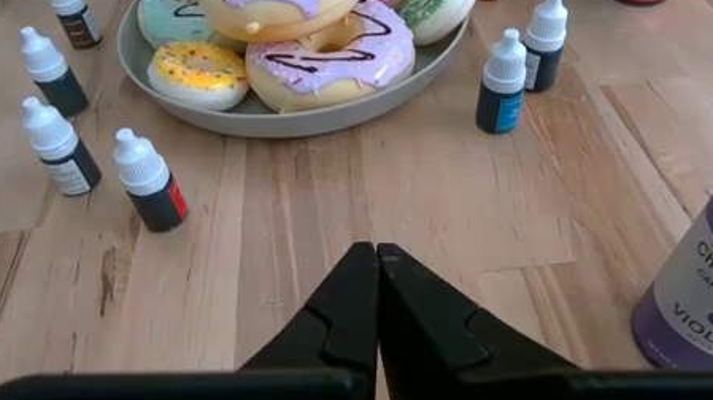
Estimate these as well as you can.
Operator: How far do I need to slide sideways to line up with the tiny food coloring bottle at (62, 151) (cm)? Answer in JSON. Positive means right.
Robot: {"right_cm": -12.2}
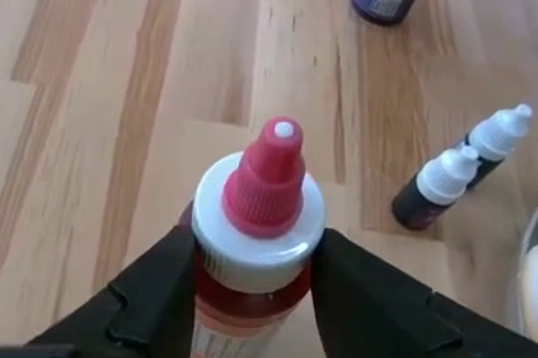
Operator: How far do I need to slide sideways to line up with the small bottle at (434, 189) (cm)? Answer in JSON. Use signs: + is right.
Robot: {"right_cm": 7.3}
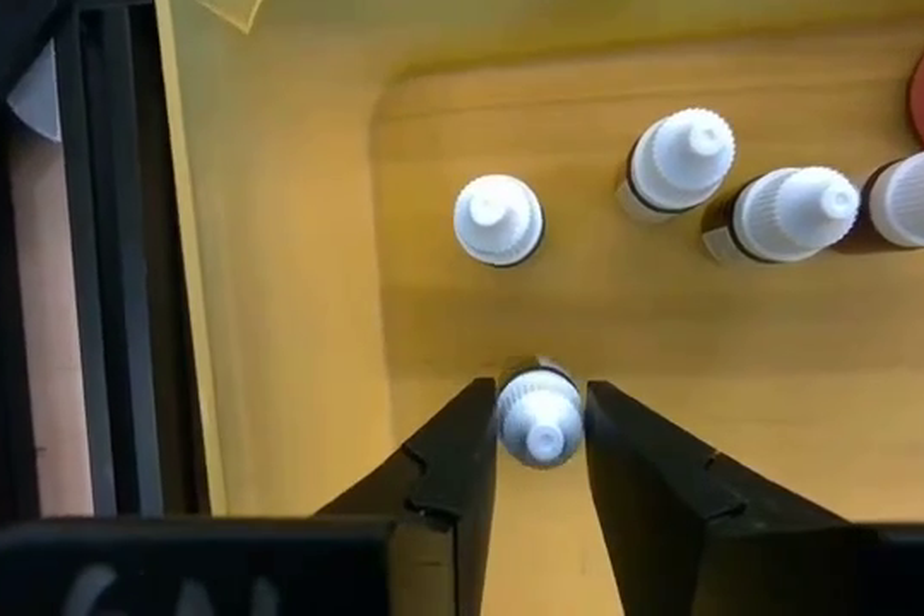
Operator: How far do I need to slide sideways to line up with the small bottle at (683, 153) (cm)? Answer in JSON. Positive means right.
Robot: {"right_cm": 2.2}
